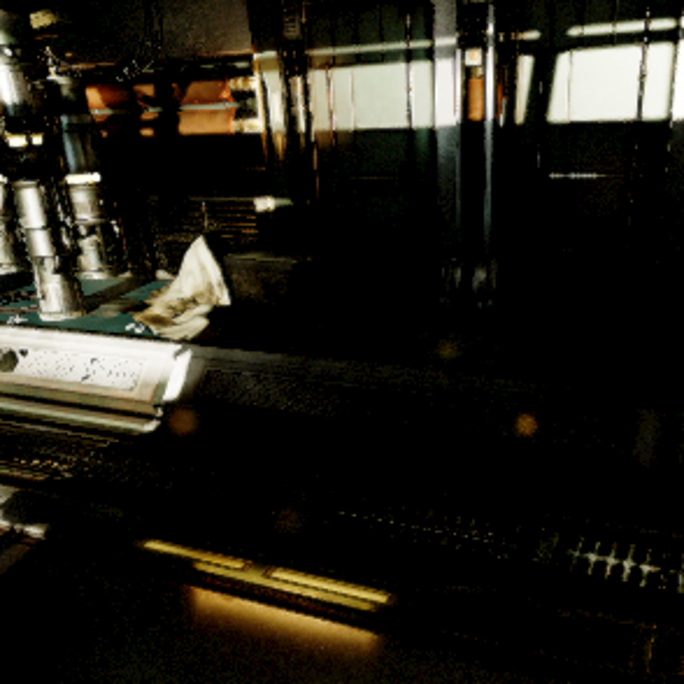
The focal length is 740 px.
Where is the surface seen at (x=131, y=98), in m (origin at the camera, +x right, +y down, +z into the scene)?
(-2.02, -2.30, 7.65)

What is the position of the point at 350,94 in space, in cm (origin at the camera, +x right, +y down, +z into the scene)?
(9, -204, 655)

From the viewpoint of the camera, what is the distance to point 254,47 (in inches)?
268

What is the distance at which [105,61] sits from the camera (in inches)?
297

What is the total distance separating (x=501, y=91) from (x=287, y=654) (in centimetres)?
451

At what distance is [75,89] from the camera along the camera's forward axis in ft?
19.8

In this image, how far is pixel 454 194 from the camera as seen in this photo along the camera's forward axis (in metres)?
6.23

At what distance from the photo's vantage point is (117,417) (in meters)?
5.64

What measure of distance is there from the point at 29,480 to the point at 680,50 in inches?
207

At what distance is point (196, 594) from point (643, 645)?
200 centimetres

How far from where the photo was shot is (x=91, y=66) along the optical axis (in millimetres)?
7635

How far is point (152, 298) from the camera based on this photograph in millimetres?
7096

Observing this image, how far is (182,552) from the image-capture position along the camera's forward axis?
3728 millimetres

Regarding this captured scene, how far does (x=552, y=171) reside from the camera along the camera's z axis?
19.6 feet

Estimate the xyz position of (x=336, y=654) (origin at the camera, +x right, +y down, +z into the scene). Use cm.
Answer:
(-2, 131, 297)
